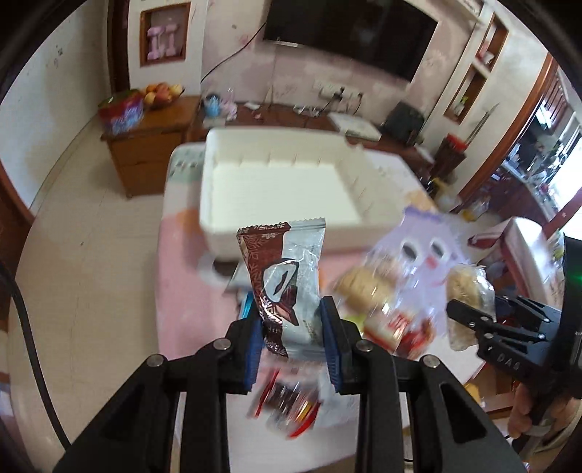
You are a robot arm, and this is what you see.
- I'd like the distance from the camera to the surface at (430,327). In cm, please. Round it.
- Approx. 32cm.
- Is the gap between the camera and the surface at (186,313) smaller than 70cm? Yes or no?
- Yes.
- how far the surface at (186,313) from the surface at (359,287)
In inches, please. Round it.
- Approx. 10in.
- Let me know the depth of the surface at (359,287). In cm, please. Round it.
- Approx. 32cm.
